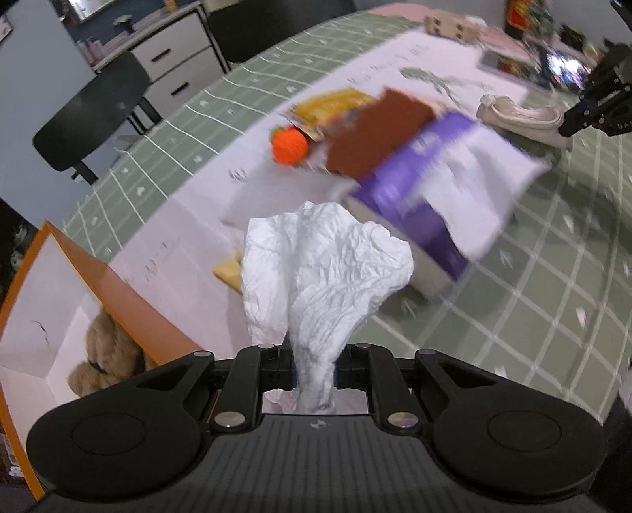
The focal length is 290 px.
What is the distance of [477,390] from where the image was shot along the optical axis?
0.209 ft

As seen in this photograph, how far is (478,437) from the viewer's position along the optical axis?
48 mm

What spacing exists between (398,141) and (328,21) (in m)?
0.59

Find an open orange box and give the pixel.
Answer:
(130,300)

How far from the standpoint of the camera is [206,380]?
8.1cm

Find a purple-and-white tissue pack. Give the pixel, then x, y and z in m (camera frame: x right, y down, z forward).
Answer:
[438, 197], at (0.071, -0.039, 0.162)

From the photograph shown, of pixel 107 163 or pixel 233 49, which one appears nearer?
pixel 233 49

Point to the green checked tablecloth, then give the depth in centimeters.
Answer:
[533, 296], 21.3 centimeters

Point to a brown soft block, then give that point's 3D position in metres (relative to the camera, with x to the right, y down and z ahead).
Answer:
(377,138), at (0.057, -0.121, 0.263)

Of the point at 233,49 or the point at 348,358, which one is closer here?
the point at 348,358

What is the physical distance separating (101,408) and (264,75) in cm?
56.3

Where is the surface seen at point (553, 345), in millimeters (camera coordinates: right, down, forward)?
(204, 71, 189)

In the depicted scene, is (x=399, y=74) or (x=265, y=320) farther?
(x=399, y=74)

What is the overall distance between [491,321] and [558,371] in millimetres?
84

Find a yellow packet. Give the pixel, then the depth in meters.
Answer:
(331,106), 0.316 meters

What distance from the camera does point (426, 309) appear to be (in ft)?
0.76

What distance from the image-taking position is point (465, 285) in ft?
0.76

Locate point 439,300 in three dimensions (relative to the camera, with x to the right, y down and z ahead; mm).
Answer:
(101, 31, 232)

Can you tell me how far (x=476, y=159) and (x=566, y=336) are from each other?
178 mm

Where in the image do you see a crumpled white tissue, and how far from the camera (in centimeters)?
(320,268), 13.8 centimeters

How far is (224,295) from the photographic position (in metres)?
0.27

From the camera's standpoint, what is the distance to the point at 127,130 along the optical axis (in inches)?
56.62

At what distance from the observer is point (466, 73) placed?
1.232 feet
